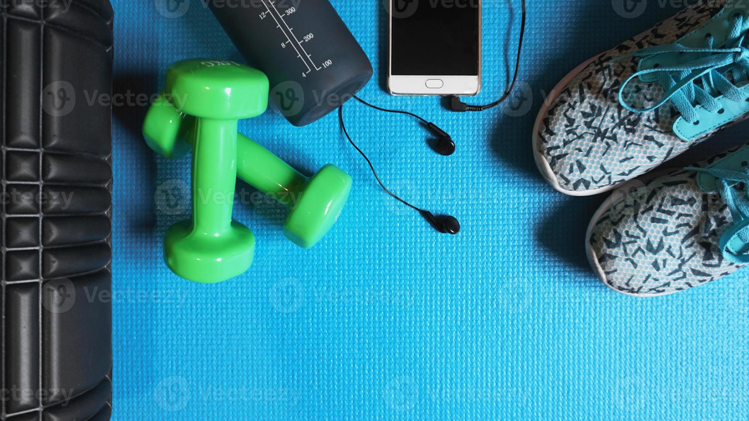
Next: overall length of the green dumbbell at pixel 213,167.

About 6.7 in

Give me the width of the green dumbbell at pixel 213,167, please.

About 2.7 in

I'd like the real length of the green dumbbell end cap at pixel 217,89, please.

About 3.0 in

